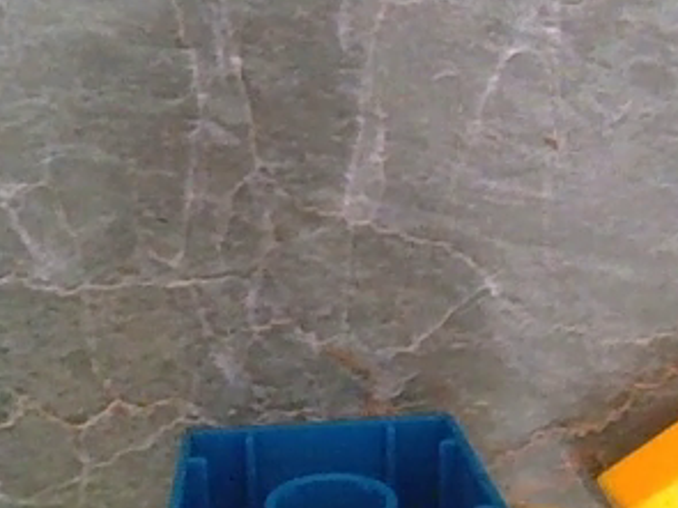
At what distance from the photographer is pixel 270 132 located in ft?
0.326

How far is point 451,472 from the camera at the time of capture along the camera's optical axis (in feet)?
0.318

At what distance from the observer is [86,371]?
101 millimetres

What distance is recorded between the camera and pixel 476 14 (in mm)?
100

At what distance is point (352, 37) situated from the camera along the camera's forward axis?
0.099m

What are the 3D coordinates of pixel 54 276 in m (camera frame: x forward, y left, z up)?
(0.099, 0.031, -0.002)

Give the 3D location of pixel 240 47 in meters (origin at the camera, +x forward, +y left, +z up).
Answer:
(0.097, 0.011, 0.022)

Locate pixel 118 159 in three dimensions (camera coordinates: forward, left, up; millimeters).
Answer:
(98, 24, 10)

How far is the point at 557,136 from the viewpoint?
104 millimetres

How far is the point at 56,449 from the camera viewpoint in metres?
0.102

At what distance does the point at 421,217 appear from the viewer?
0.103 metres

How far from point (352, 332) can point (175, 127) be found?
30 millimetres

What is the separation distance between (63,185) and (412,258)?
3.9cm

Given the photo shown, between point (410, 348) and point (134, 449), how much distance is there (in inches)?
1.32

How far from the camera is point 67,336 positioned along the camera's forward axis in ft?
0.329

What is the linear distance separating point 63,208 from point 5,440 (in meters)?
0.027
